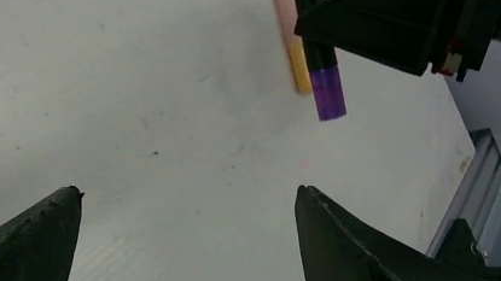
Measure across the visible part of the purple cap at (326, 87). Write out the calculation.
Actual span ≈ 3.1 cm
Edge pixels: (323, 68), (333, 118)
Apparent span = √((333 - 323)² + (118 - 68)²) = 51 px
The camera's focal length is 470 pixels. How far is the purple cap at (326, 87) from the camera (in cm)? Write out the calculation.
Depth = focal length × actual span / apparent span = 470 × 3.1 / 51 = 28.6 cm
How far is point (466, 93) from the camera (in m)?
0.671
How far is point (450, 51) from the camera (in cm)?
23.1
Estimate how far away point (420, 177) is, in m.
0.521
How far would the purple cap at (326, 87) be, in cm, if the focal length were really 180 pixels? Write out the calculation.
Depth = focal length × actual span / apparent span = 180 × 3.1 / 51 = 10.9 cm
